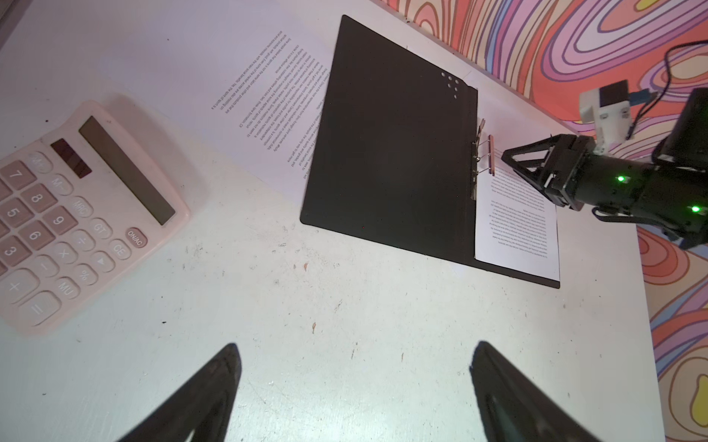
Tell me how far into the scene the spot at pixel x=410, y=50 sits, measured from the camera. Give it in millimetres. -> 417 millimetres
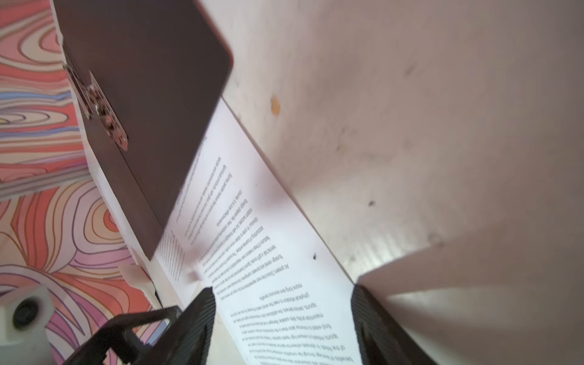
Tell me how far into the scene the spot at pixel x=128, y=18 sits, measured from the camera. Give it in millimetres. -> 152 millimetres
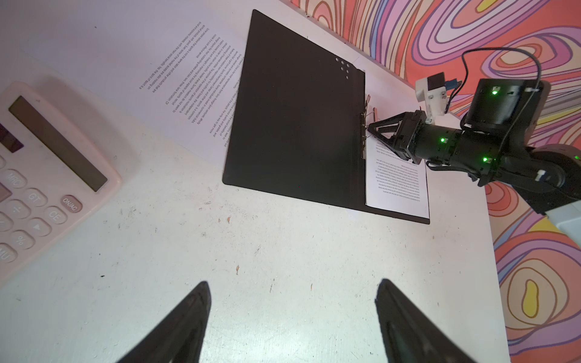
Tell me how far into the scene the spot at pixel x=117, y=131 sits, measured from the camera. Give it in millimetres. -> 241 millimetres
